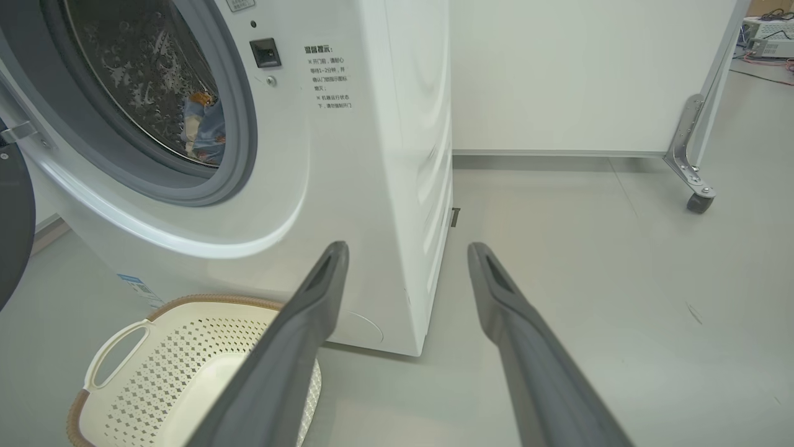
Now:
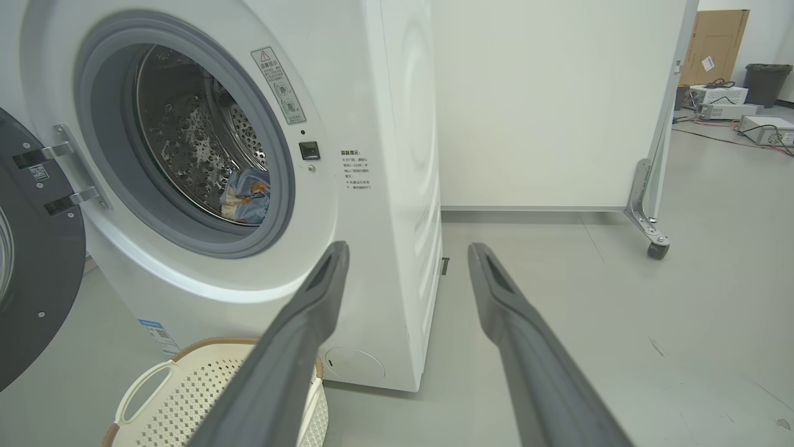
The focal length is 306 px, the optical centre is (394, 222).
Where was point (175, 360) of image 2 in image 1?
[151, 319]
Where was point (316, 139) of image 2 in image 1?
[272, 34]
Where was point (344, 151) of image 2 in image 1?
[310, 48]
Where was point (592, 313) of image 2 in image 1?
[621, 272]
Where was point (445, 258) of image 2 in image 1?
[455, 208]
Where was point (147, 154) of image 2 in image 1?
[91, 81]
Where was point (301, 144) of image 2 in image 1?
[253, 43]
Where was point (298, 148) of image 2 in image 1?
[250, 50]
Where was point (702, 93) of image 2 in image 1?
[755, 26]
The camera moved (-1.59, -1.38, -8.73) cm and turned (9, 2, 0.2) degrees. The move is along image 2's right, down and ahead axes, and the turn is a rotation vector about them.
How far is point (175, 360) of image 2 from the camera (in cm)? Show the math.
Same point in image 1: (151, 319)
Lens distortion: small
With the camera's turn undone = (151, 319) rotated by (-9, -2, -0.2) degrees = (116, 380)
Parallax in x = 116 - 175 = -59 px
Pixels from centre = 116 - 394 = -278 px
Depth = (focal length · move right - pixels from centre · move ahead) / parallax = (306 · (-1.59) - (-278) · (-8.73)) / (-59) = (-486.54 - 2426.94) / (-59) = -2913.48 / (-59) = 49.4 cm
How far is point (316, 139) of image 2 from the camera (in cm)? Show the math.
Same point in image 1: (272, 34)
Lens distortion: small
With the camera's turn undone = (272, 34) rotated by (-9, -2, -0.2) degrees = (269, 93)
Parallax in x = 269 - 316 = -47 px
Pixels from centre = 269 - 394 = -125 px
Depth = (focal length · move right - pixels from centre · move ahead) / parallax = (306 · (-1.59) - (-125) · (-8.73)) / (-47) = (-486.54 - 1091.25) / (-47) = -1577.79 / (-47) = 33.6 cm
